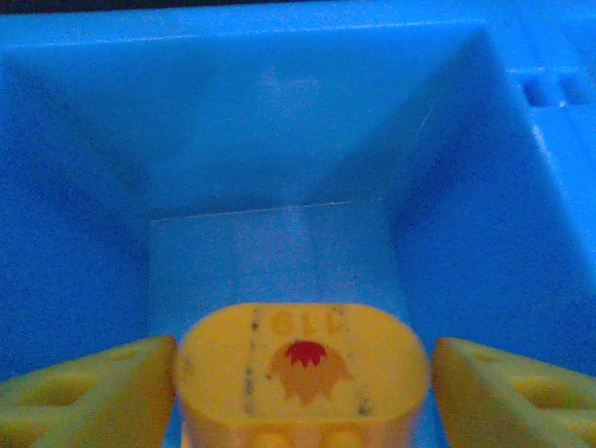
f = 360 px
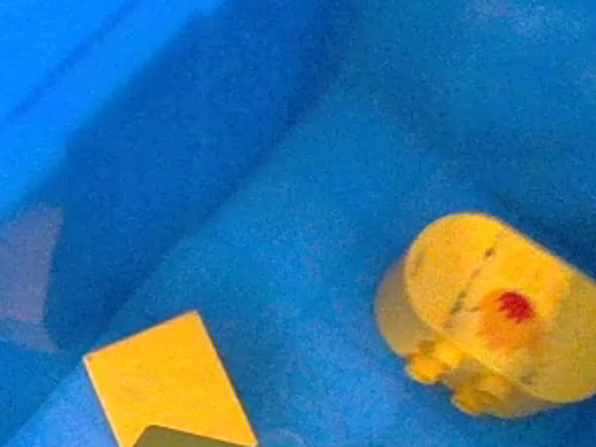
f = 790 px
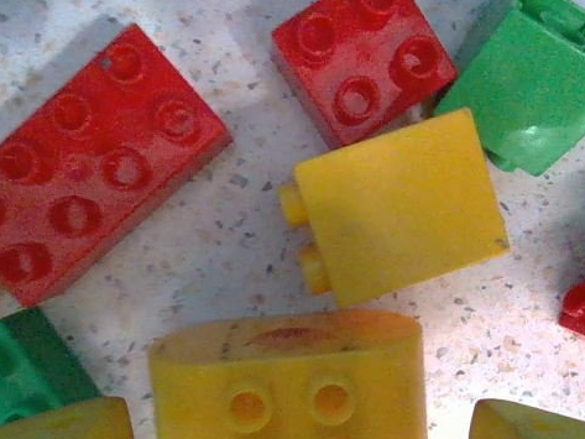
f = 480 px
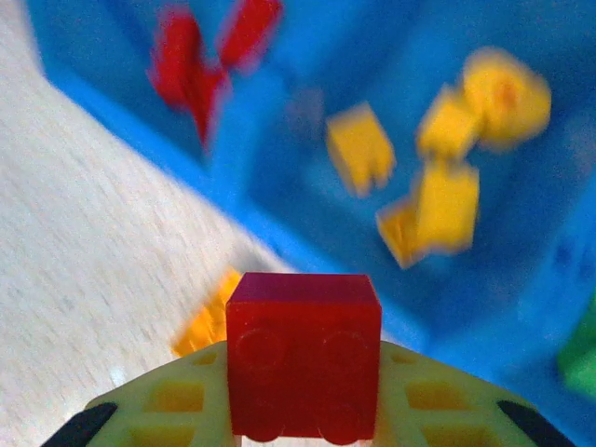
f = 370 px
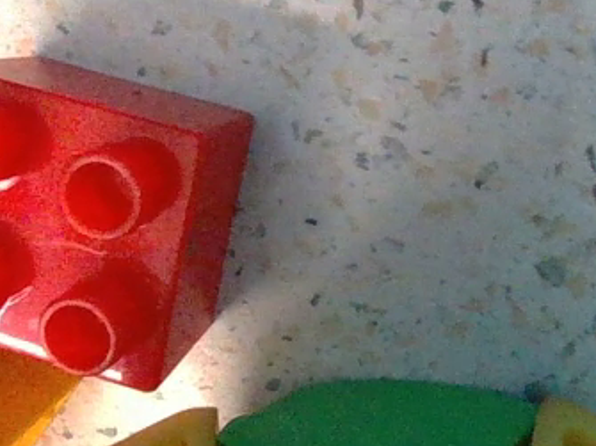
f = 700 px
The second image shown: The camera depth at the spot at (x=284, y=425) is 226mm.
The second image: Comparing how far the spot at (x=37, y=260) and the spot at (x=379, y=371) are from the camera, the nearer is the spot at (x=37, y=260).
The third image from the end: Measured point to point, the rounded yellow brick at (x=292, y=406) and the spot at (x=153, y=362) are 32mm apart.
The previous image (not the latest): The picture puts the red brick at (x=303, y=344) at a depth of 69mm.
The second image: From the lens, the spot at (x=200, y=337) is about 199mm away.
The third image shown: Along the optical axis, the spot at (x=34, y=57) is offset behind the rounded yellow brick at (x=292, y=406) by 36mm.
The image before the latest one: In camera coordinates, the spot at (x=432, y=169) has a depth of 212mm.
